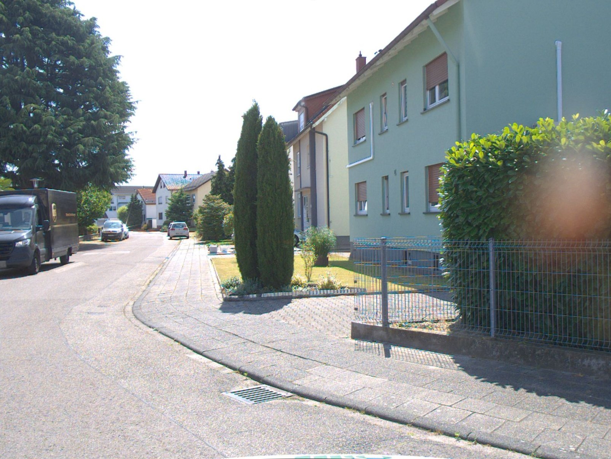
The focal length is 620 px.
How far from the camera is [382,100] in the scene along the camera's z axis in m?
21.7

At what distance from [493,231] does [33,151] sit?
121 feet

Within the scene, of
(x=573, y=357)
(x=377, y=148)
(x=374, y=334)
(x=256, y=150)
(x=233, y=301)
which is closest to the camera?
(x=573, y=357)

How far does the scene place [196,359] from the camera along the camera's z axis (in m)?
7.69

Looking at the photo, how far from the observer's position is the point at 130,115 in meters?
47.1

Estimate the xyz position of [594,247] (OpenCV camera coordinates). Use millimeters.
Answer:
(2920, 175, 6199)

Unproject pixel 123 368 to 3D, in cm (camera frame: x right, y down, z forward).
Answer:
(-206, 150, 701)

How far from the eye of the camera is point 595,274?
611cm

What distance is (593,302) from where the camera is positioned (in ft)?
20.7

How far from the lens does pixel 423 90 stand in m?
17.7

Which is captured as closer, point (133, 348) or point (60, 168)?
point (133, 348)

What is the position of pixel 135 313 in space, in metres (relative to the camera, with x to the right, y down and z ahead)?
(-3.29, 1.54, 11.99)

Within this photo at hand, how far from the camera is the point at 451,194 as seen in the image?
289 inches

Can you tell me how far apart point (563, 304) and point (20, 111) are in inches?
1707

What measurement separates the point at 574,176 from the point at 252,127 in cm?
794

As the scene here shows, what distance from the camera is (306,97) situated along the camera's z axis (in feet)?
131

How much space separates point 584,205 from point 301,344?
3722mm

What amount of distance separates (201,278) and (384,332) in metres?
10.2

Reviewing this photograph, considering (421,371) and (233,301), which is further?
(233,301)

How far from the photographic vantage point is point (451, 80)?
15710mm

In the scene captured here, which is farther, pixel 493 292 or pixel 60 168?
pixel 60 168

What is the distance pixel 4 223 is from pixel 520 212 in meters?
20.0

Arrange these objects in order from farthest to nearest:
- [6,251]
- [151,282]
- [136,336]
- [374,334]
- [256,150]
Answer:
[6,251], [151,282], [256,150], [136,336], [374,334]
